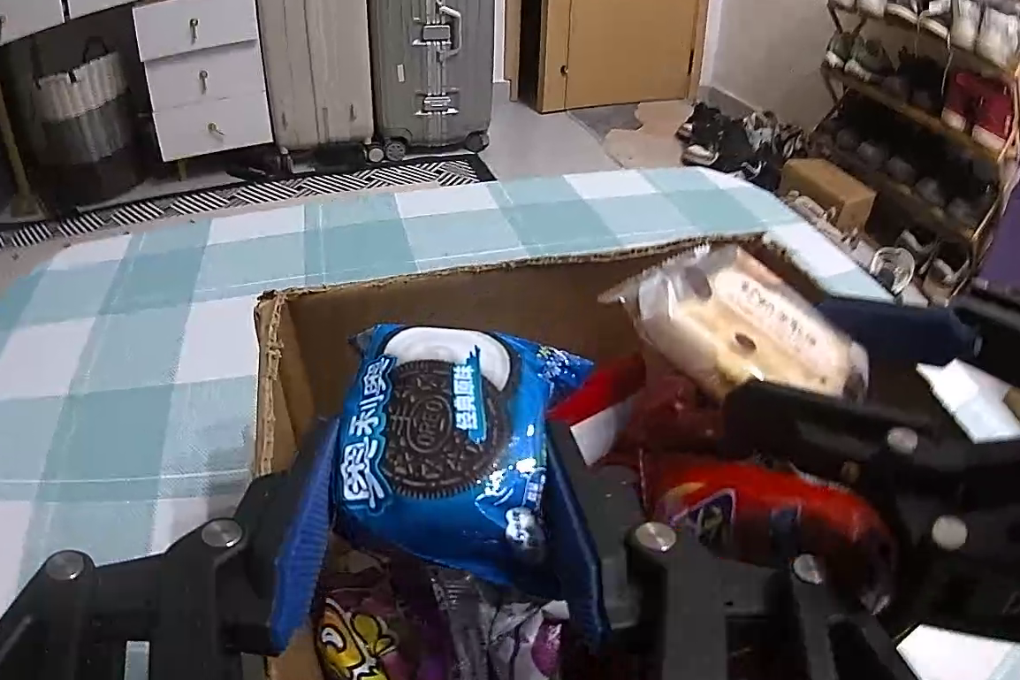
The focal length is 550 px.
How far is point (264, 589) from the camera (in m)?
0.066
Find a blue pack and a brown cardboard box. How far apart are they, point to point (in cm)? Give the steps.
Blue pack: at (438, 469), depth ≈ 9.7 cm
Brown cardboard box: at (821, 181), depth ≈ 135.4 cm
Gap in the image plane ≈ 123.6 cm
Depth gap = 135.4 − 9.7 = 125.7 cm
Distance = √(gap in the image plane² + depth gap²) = √(123.6² + 125.7²) = 176.3 cm
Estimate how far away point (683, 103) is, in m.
2.621
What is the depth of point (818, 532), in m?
0.088
